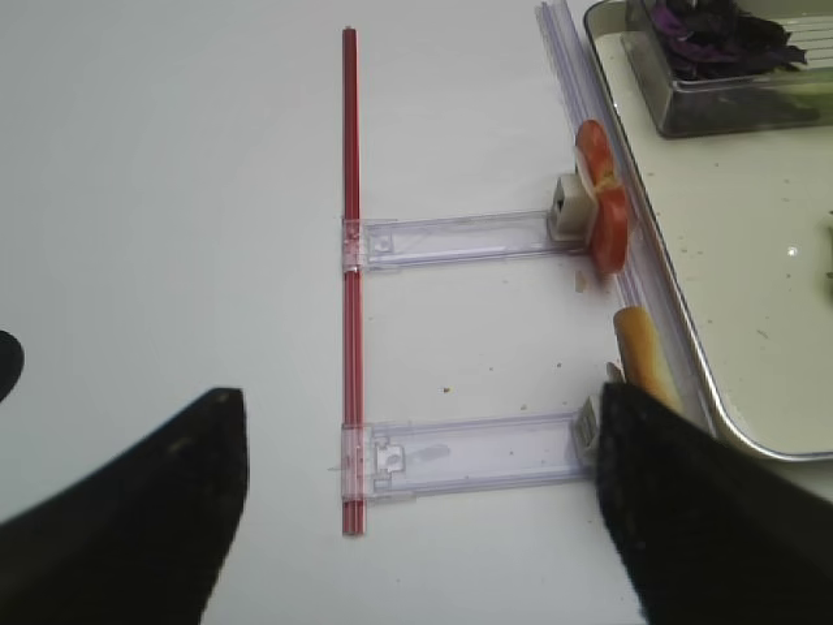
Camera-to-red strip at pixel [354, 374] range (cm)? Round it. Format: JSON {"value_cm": 36}
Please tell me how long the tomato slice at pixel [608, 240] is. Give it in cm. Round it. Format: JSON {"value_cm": 5}
